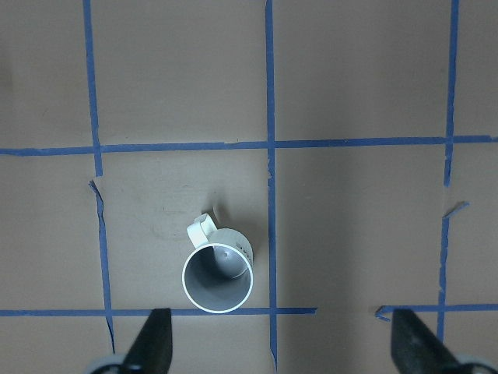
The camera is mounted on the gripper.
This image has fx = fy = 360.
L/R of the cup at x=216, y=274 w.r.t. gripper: Left.
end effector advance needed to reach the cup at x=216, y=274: 33.6 centimetres.
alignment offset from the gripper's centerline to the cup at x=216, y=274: Left: 6.1 centimetres, down: 10.0 centimetres.
